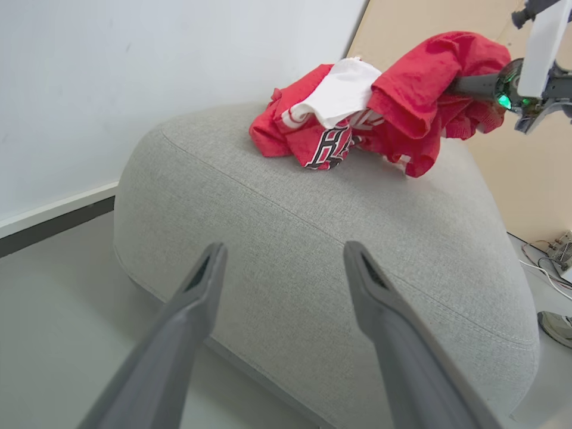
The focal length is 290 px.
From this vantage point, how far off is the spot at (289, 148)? The camera is separated from the spot at (289, 148) by 349 mm.
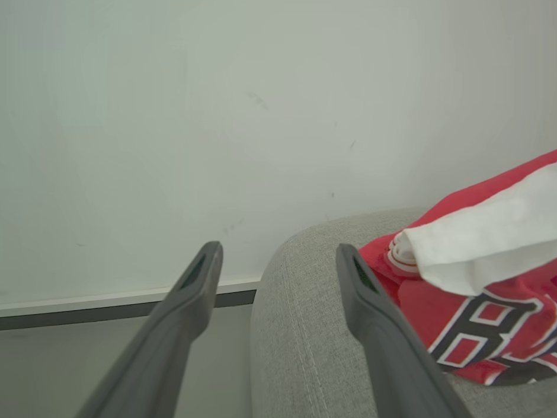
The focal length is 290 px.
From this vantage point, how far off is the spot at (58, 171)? The camera is separated from the spot at (58, 171) by 464 mm.
